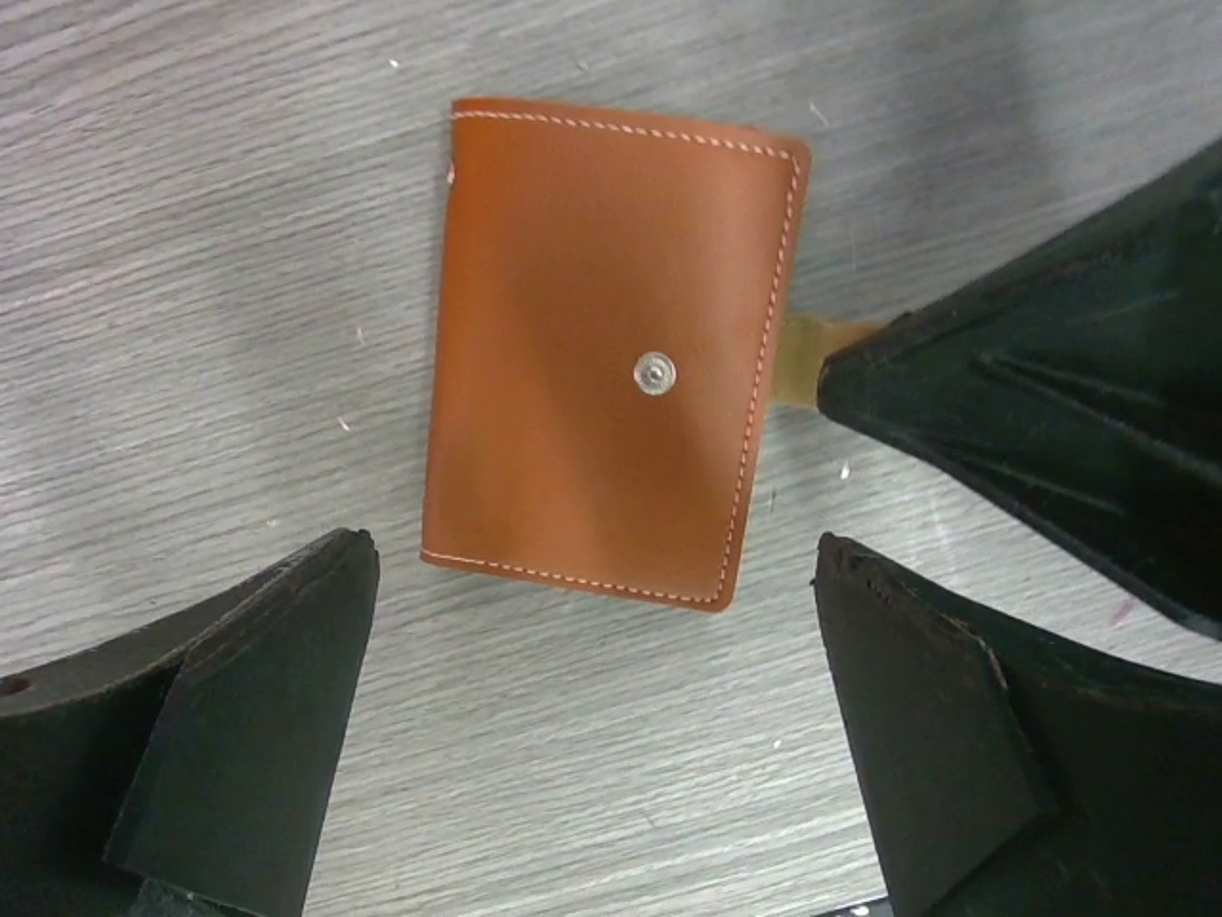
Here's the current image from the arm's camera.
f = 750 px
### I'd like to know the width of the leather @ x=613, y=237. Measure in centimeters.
around 7.4 centimeters

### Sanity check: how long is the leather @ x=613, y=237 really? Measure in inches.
around 4.1 inches

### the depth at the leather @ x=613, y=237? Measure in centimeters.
around 15.9 centimeters

